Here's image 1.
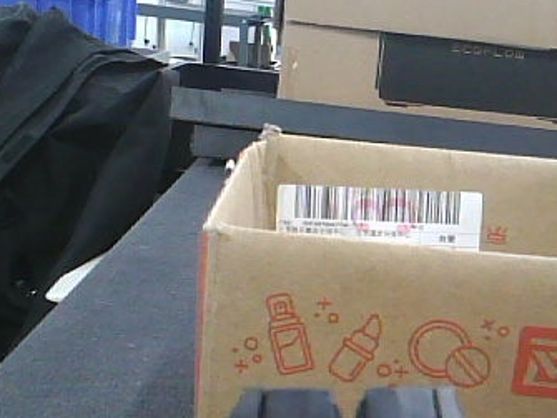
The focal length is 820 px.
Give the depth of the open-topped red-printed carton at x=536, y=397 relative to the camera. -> The open-topped red-printed carton at x=536, y=397 sits about 24.3 cm away.
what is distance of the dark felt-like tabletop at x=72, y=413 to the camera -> 43.0 cm from the camera.
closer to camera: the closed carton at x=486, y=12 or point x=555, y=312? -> The nearer one is point x=555, y=312.
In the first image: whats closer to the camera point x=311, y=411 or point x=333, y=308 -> It looks like point x=311, y=411 is nearer.
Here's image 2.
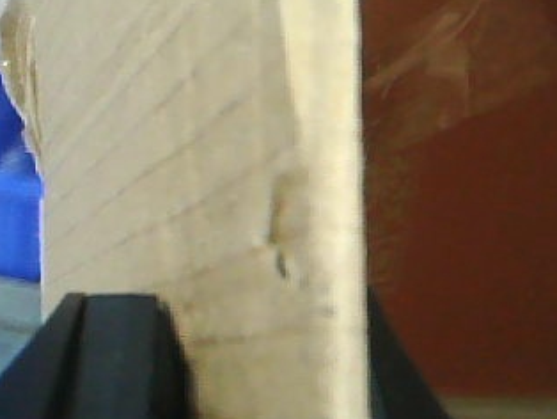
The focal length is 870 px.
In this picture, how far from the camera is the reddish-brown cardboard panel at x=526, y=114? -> Roughly 19.5 cm from the viewpoint.
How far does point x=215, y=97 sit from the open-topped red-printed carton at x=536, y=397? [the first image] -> I get 73.3 cm.
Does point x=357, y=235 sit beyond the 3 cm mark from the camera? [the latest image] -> yes
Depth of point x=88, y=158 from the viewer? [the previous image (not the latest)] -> It's about 106.3 cm away.
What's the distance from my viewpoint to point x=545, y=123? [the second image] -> 18.9 cm, roughly.
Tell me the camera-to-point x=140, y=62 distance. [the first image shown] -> That's 107.6 cm.
